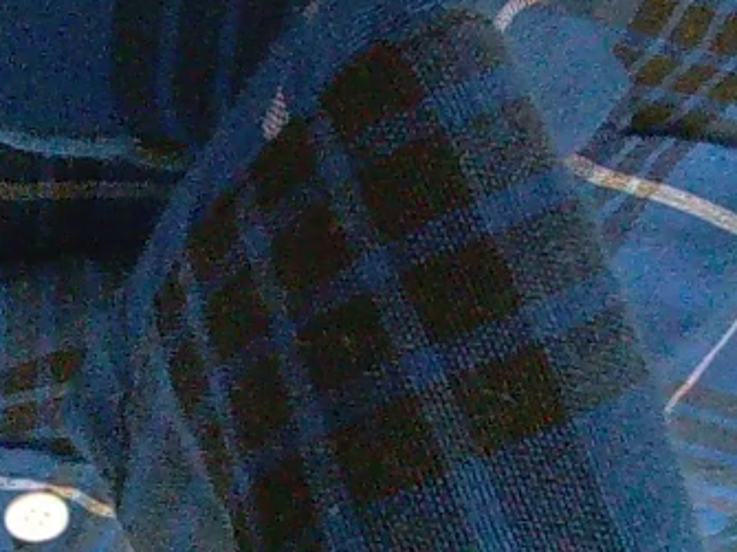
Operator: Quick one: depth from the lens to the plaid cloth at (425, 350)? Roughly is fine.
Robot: 7 cm
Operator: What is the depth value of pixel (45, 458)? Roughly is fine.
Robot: 16 cm
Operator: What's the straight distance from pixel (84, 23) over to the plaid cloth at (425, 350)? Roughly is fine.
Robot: 9 cm
